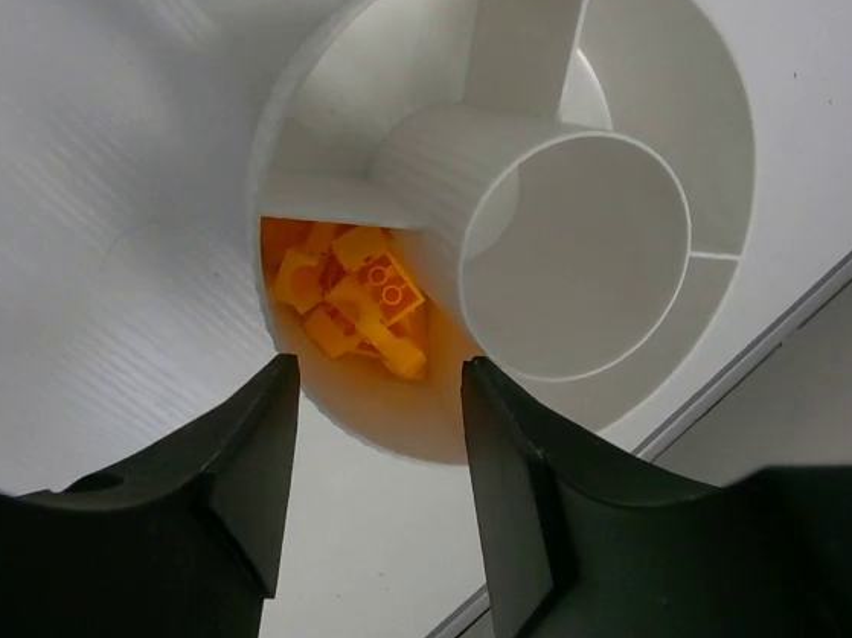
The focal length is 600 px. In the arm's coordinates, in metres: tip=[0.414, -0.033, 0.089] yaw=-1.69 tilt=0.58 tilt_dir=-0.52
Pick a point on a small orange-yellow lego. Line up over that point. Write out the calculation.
Small orange-yellow lego: pixel (337, 274)
Where the gripper would land: (342, 301)
Error right in the image: about -0.001 m
Error up in the image: about 0.009 m
Image right, in the arm's axes = (cos(yaw), sin(yaw)) = (cos(-1.69), sin(-1.69)) = (-0.119, -0.993)
Image up, in the arm's axes = (-sin(yaw), cos(yaw)) = (0.993, -0.119)
Move = error right * image right + error up * image up = -0.001 * (-0.119, -0.993) + 0.009 * (0.993, -0.119) = (0.009, 0.000) m
Target = tip + move = (0.414, -0.033) + (0.009, 0.000) = (0.423, -0.033) m
Length of the move = sqrt(0.009^2 + 0.000^2) = 0.009 m
Already lined up (within 0.02 m)? 0.009 < 0.02, so yes
